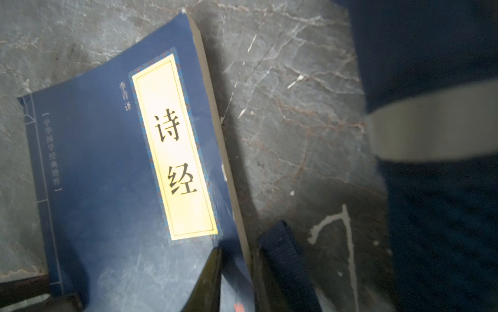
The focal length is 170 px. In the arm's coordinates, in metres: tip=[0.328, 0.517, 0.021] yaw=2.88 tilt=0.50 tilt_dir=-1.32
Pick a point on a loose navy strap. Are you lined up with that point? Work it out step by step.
Loose navy strap: at (280, 257)
Spot straight below the gripper: (237, 255)
Error right in the image ≈ 0.023 m
Error up in the image ≈ 0.002 m
Image right, in the arm's axes = (cos(yaw), sin(yaw)) = (cos(2.88), sin(2.88)) = (-0.966, 0.259)
Image up, in the arm's axes = (-sin(yaw), cos(yaw)) = (-0.259, -0.966)
Move = error right * image right + error up * image up = 0.023 * (-0.966, 0.259) + 0.002 * (-0.259, -0.966) = (-0.023, 0.004) m
New position = tip + move = (0.328, 0.517) + (-0.023, 0.004) = (0.305, 0.521) m
Distance to move = sqrt((-0.023)^2 + 0.004^2) = 0.023 m
Lined up (within 0.02 m)? 0.023 >= 0.02, so no
